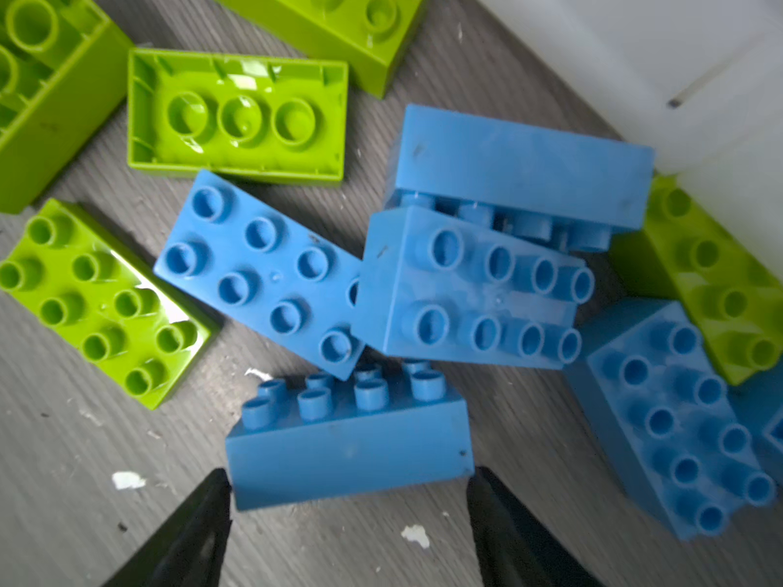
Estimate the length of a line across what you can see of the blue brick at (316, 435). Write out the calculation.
Actual size ≈ 6.3 cm
Edges: (226, 449), (468, 413)
Apparent size = √((468 − 226)² + (449 − 413)²) = 245 px
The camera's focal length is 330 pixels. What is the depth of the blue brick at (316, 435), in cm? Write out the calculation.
Distance = focal length × actual size / apparent size = 330 × 6.3 / 245 = 8.5 cm
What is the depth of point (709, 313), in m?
0.095
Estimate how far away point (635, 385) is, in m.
0.093
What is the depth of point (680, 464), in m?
0.098
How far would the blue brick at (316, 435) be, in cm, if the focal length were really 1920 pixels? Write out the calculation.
Distance = focal length × actual size / apparent size = 1920 × 6.3 / 245 = 49.4 cm
